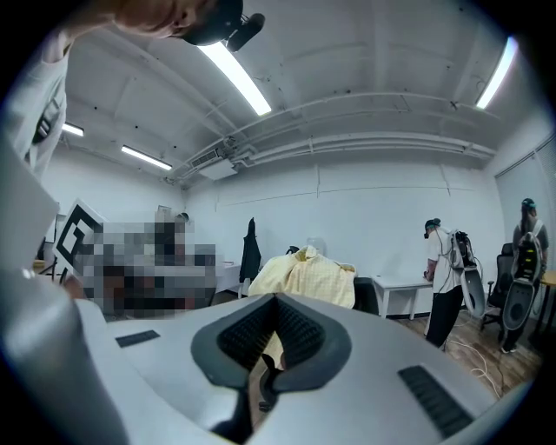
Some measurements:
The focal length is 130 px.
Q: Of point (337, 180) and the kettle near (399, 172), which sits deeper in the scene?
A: Can't see any kettle.
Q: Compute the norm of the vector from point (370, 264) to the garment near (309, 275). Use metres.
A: 1.99 m.
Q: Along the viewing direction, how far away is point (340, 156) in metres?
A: 2.06 m.
